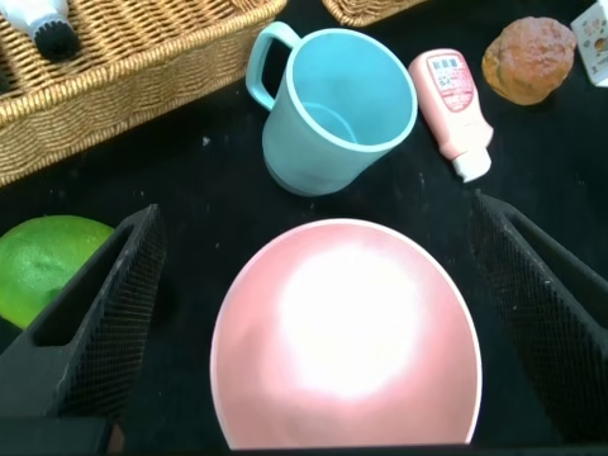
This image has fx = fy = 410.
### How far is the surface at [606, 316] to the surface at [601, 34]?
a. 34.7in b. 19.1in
b

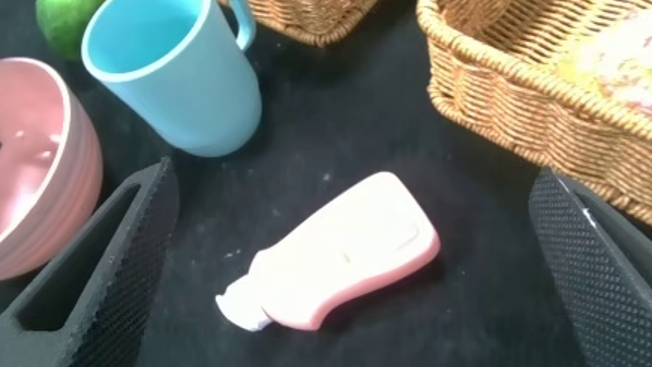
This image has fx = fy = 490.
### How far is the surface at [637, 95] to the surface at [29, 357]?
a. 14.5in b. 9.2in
b

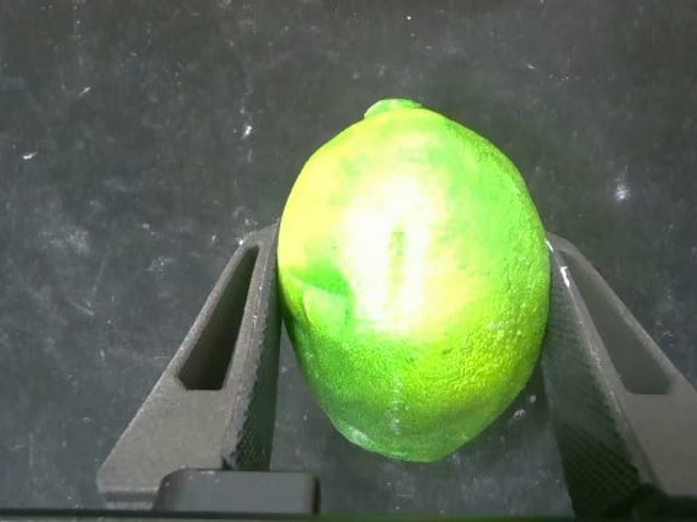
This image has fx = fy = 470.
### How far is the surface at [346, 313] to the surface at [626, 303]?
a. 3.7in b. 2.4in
a

